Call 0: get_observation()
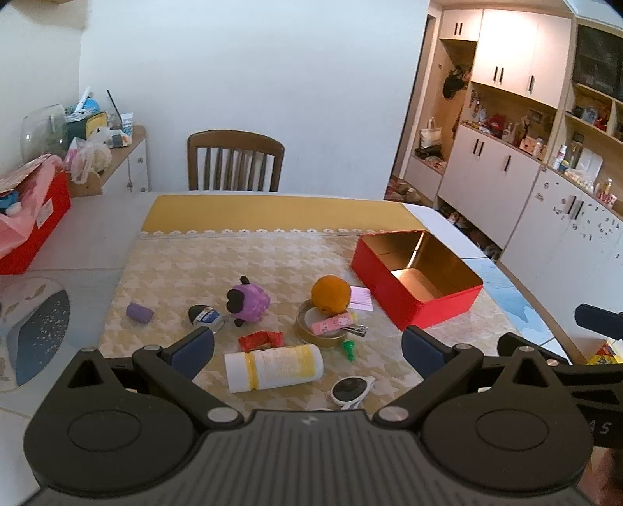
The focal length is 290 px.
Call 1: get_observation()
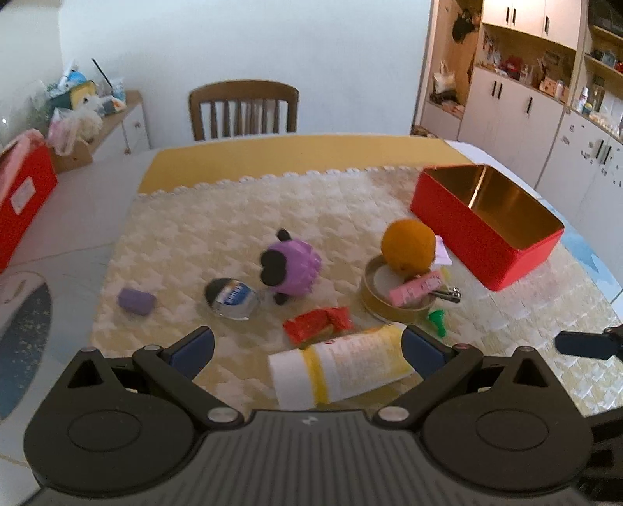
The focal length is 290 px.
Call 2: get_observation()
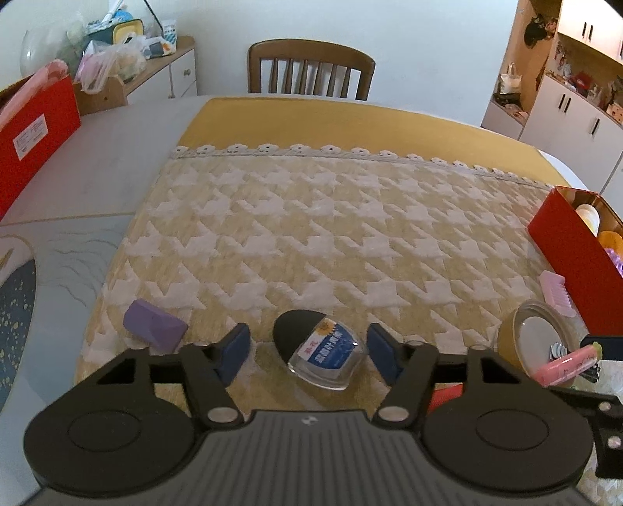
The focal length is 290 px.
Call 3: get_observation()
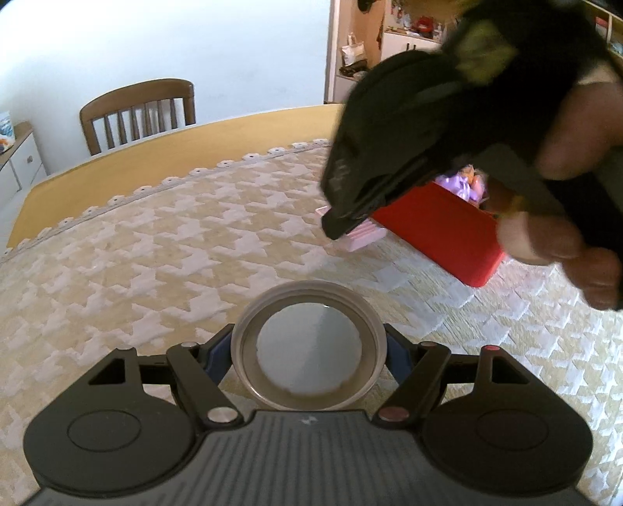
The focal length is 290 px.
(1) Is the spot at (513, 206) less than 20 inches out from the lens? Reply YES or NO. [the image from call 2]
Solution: YES
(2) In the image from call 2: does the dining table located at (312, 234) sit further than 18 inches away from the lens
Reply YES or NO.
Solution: NO
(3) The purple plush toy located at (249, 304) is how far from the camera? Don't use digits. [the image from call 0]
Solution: fourteen inches
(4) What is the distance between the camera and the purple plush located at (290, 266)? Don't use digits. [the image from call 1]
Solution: ten inches
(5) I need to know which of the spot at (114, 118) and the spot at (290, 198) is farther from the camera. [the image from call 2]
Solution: the spot at (114, 118)
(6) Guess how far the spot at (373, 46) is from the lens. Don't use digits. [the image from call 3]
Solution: ninety-two inches
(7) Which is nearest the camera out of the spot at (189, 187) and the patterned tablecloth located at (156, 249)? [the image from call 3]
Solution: the patterned tablecloth located at (156, 249)
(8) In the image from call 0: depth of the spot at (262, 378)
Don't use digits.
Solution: eleven inches
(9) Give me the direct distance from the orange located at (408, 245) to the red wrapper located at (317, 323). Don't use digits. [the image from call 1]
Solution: four inches
